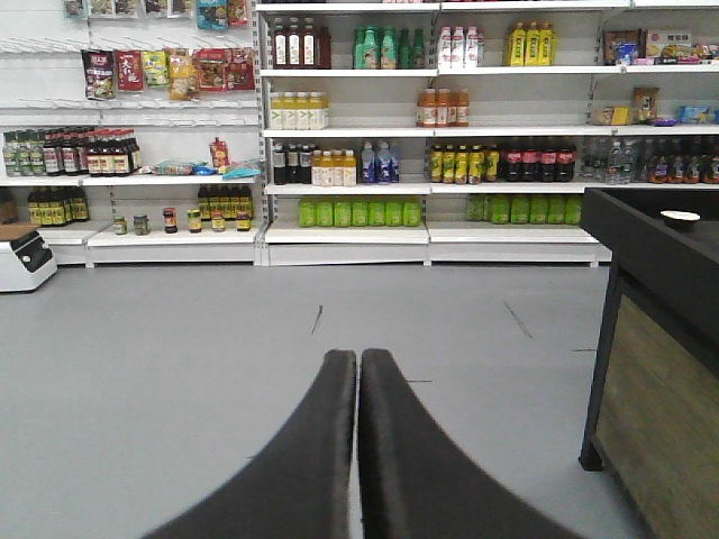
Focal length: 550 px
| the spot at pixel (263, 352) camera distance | 212cm. |
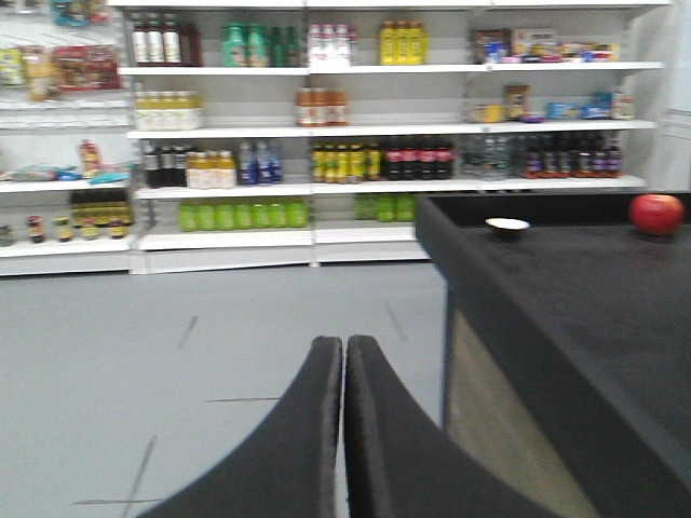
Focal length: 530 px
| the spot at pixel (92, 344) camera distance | 214cm. |
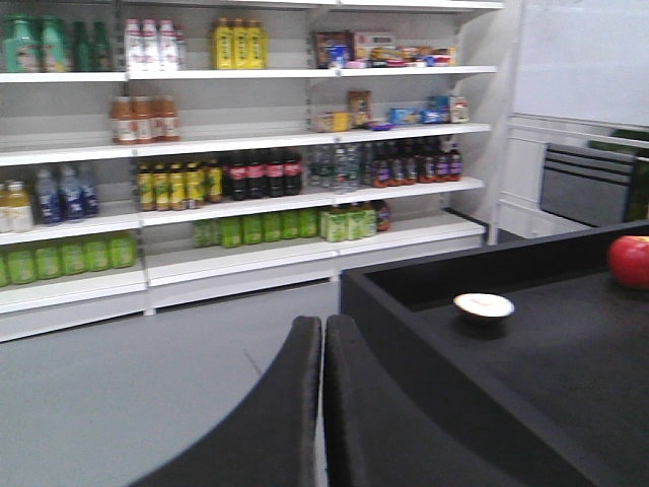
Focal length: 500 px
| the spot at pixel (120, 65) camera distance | 225cm. |
